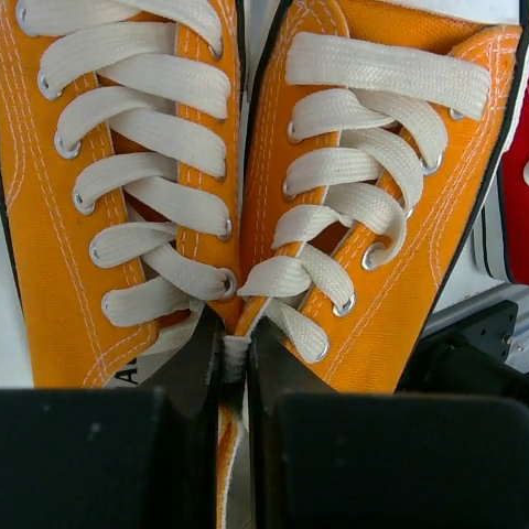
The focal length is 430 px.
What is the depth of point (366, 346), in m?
0.137
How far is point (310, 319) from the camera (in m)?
0.124
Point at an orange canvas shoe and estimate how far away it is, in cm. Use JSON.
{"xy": [388, 99], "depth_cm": 11.5}
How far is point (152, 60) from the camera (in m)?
0.116
